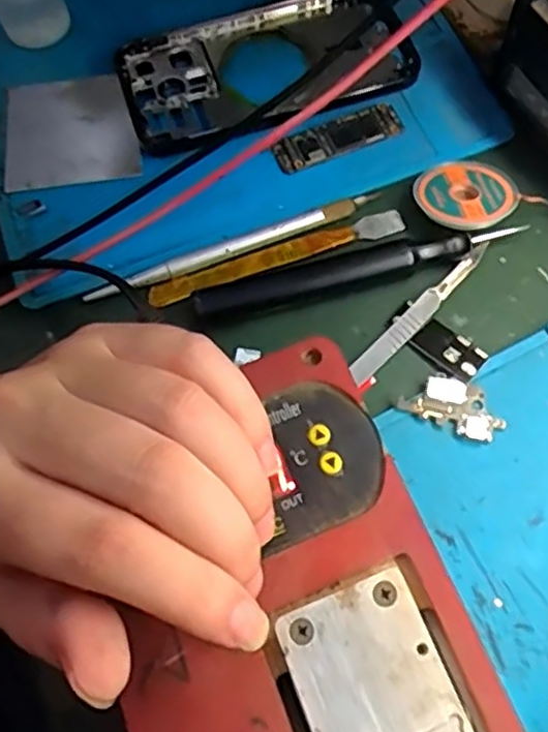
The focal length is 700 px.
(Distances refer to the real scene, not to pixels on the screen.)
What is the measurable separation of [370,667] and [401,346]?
13.5cm

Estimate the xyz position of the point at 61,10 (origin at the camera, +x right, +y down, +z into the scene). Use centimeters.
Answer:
(-10.8, -18.0, 34.4)

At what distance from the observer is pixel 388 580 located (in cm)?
20.7

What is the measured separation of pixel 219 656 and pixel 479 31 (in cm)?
33.1

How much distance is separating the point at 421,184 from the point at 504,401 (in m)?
0.11

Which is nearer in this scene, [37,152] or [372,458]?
[372,458]

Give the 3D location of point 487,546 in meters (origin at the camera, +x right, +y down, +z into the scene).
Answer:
(0.080, 0.067, 0.265)

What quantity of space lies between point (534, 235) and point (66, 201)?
22.0 cm

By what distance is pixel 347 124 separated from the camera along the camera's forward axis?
333mm

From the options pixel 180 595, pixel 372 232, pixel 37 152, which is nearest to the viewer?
pixel 180 595

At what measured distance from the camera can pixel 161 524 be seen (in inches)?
6.85

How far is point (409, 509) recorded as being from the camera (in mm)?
218

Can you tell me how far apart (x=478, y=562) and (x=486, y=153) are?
0.19m

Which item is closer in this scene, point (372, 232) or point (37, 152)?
point (372, 232)

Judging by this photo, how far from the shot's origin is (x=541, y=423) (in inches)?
11.02

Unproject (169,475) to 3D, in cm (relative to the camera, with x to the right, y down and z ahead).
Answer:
(-2.5, 2.6, 17.2)

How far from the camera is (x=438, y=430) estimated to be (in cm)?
28.0

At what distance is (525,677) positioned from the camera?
0.819ft

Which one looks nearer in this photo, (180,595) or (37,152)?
(180,595)

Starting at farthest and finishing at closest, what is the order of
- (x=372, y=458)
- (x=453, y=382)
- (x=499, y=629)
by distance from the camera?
(x=453, y=382) → (x=499, y=629) → (x=372, y=458)

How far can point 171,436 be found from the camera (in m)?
0.18

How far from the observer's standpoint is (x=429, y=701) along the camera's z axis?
0.640 feet

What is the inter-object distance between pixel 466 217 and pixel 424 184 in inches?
1.14
